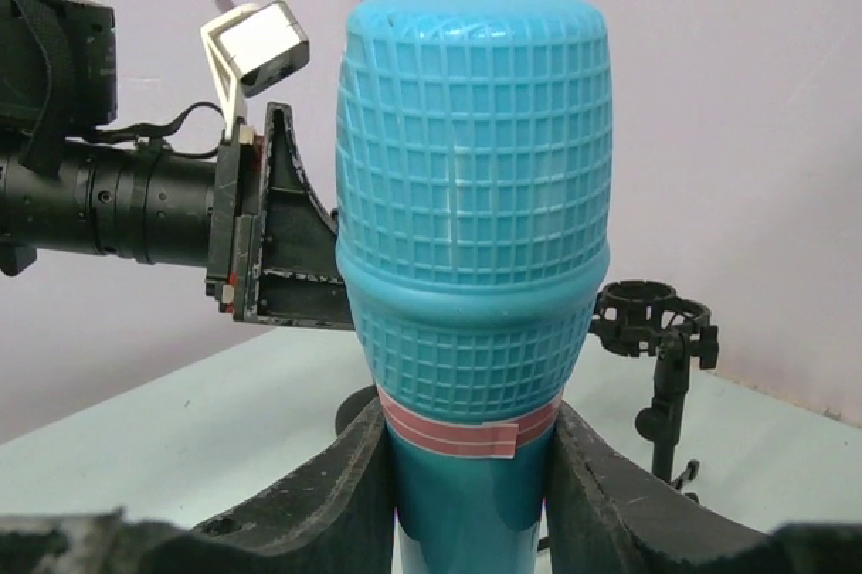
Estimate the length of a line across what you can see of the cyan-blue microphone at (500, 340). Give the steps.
Actual span ≈ 3.7 cm
Opposite edges: (359, 340), (583, 340)
Apparent span = 583 - 359 = 224 px
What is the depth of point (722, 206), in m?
0.621
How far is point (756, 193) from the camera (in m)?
0.591
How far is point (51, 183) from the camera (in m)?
0.282
